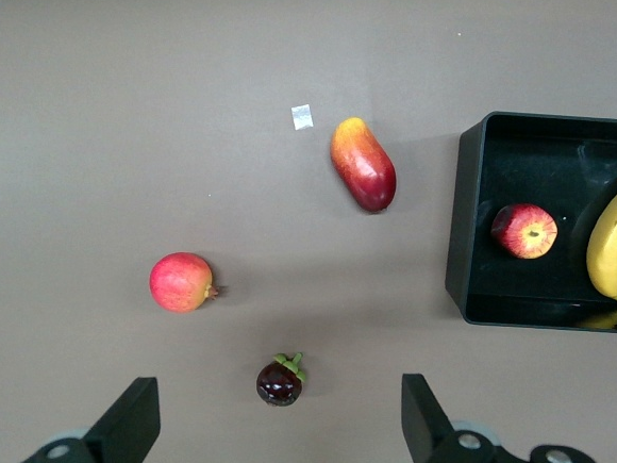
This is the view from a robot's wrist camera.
Assuming x increases rightward, does the pomegranate have a larger x-coordinate than the image's centre pixel? no
If we want the oblong red-yellow fruit at pixel (x=364, y=166) and the pomegranate less likely to touch, which way should the pomegranate be nudged sideways in the picture, left or right? left
